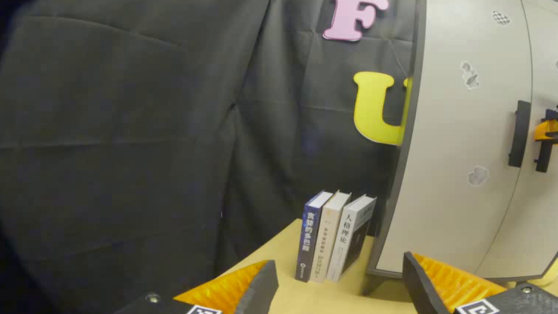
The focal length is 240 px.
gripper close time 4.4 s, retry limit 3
Q1. Which of these two is further from the camera: the point at <401, 97>, the point at <420, 240>?
A1. the point at <401, 97>

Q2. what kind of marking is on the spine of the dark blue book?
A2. white East Asian characters

Q3. Which of these two is further from the camera: the point at <360, 257>, the pale grey shoe cabinet near <455, 170>?
A3. the point at <360, 257>

Q4. How far apart are the point at <420, 240> and the pale grey shoe cabinet near <455, 170> in real space, point to point?
A4. 194 mm

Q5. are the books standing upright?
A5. Yes, they're standing upright with their spines showing.

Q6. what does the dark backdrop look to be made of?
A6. black fabric

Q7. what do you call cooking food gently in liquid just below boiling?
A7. simmering

Q8. distance camera the point at <250, 78>
A8. 1005 mm

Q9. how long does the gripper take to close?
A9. The gripper takes 4.4 s to close.

